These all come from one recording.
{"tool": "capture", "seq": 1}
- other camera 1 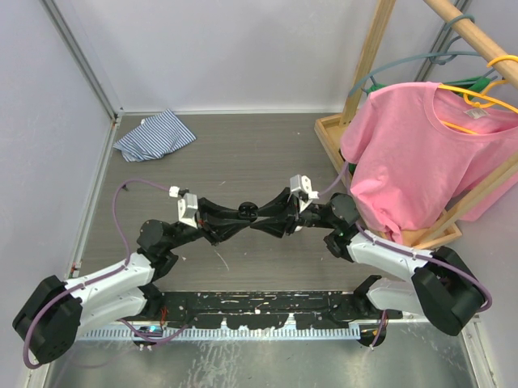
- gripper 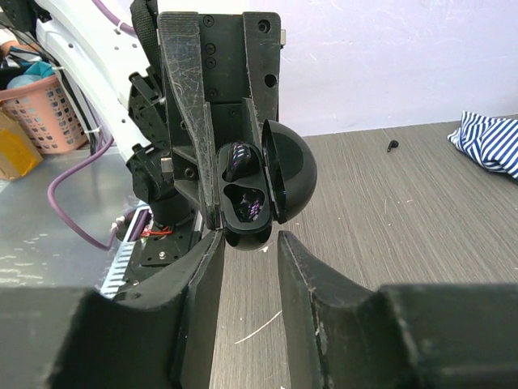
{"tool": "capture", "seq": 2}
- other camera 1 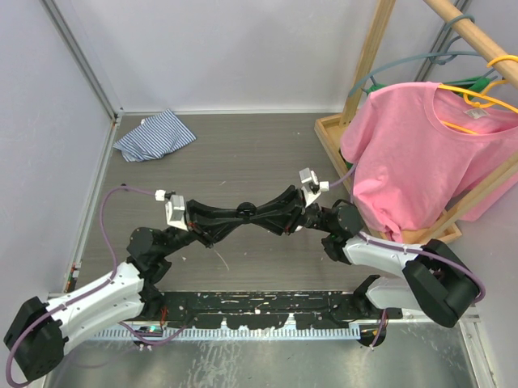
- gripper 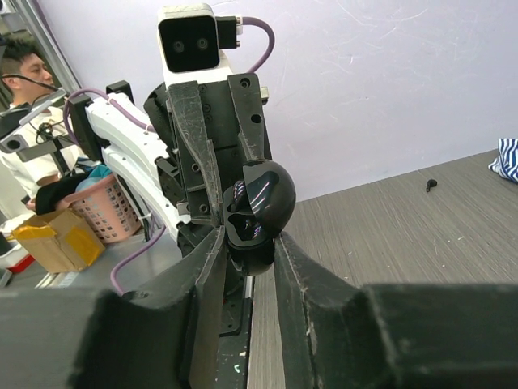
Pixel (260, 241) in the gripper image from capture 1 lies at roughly 12.7cm from the camera.
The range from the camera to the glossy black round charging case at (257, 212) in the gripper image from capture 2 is 13.1cm.
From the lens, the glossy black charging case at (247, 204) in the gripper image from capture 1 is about 12.7cm away.
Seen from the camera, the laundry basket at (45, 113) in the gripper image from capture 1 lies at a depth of 69.0cm.
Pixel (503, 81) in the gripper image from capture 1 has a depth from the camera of 67.8cm.
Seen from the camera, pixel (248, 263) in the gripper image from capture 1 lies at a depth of 44.8cm.
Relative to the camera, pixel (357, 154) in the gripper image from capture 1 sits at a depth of 62.3cm.
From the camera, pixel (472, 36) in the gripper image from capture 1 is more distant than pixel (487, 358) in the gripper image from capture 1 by 59.3cm.
